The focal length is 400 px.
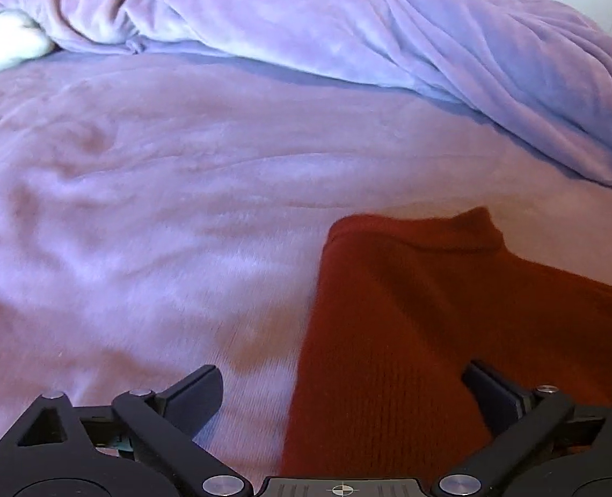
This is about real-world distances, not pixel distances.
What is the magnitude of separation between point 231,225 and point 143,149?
0.405 feet

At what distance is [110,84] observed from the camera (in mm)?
411

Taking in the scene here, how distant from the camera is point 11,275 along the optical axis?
196 millimetres

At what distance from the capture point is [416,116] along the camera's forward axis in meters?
0.373

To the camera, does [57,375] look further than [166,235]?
No

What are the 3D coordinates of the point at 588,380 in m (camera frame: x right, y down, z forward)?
(0.127, 0.059, 0.143)

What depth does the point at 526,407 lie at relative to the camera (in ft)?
0.297

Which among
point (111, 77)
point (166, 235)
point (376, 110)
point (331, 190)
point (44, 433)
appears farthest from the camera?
point (111, 77)

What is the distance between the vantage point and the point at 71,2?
0.463 metres

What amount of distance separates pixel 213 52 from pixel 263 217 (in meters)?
0.346

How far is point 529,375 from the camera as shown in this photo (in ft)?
0.484

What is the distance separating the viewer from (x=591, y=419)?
0.240 feet

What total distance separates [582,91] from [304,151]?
299mm

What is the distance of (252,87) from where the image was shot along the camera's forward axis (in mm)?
402

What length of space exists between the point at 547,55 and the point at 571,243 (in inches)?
9.11

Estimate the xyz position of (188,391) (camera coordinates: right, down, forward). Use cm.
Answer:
(-3.7, 4.3, 11.4)

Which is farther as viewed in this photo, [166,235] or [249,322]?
[166,235]

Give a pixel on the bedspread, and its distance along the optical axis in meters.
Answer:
(136, 217), 0.240 meters
